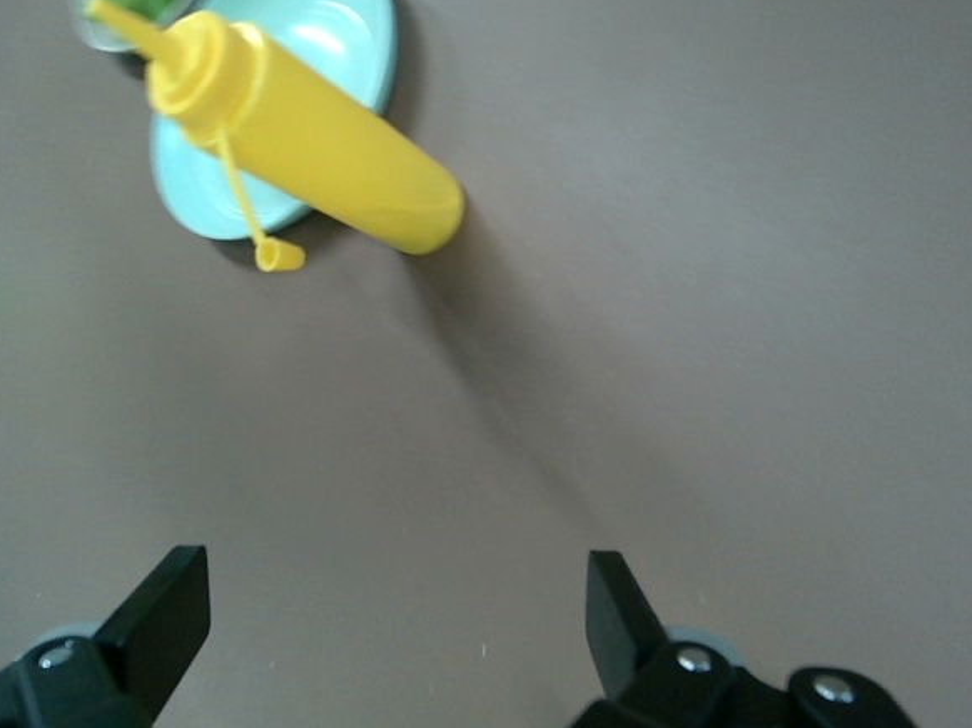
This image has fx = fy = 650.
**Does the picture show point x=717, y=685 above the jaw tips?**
no

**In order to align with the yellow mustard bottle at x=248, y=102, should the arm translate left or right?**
left

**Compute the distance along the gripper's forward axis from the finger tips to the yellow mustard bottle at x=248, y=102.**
approx. 5.5 cm

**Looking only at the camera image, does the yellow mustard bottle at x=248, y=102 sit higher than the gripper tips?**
yes

